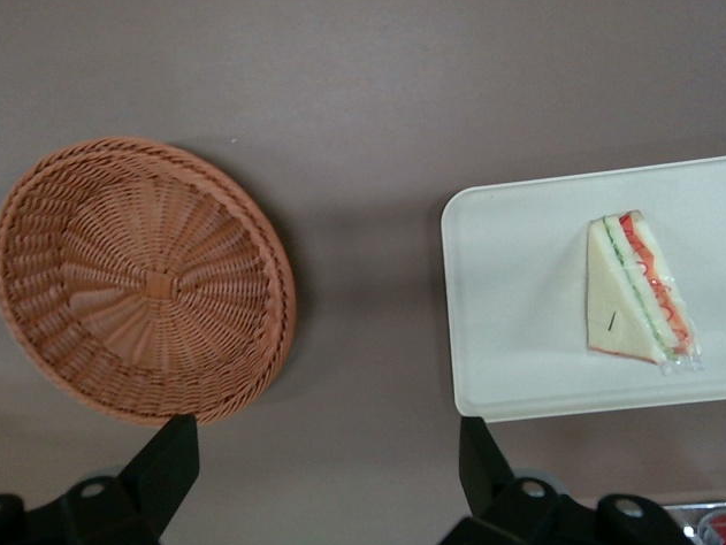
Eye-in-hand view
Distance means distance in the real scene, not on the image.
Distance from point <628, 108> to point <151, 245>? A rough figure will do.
approximately 48 cm
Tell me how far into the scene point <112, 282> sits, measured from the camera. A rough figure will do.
approximately 47 cm
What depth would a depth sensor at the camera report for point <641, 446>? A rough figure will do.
approximately 52 cm
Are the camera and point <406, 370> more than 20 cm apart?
yes
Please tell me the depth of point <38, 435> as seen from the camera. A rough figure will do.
approximately 54 cm
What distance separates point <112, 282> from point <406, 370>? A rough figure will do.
approximately 33 cm
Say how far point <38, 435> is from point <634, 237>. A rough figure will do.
approximately 70 cm
